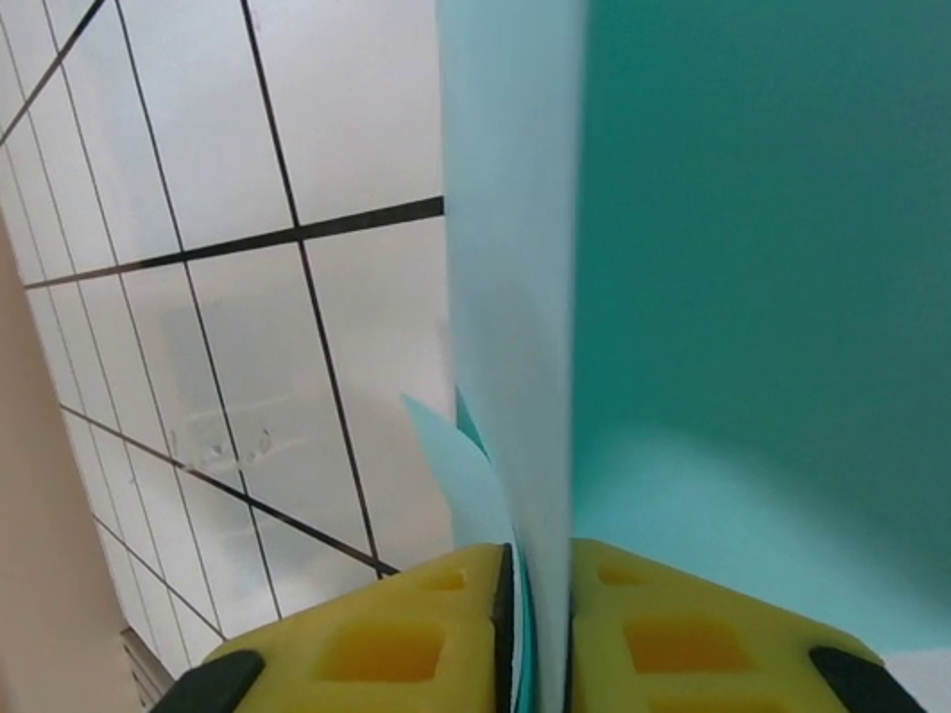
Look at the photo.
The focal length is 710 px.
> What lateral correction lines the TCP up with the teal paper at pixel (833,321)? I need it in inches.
I'd say 1.5in to the right.
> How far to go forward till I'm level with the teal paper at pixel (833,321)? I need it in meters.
0.013m from the fingertips.
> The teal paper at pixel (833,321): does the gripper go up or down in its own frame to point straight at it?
Move up.
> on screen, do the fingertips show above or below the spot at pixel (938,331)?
The fingertips appear below the spot at pixel (938,331) in the image.
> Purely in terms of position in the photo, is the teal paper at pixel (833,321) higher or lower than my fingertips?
In the photo, the teal paper at pixel (833,321) appears higher than the fingertips.
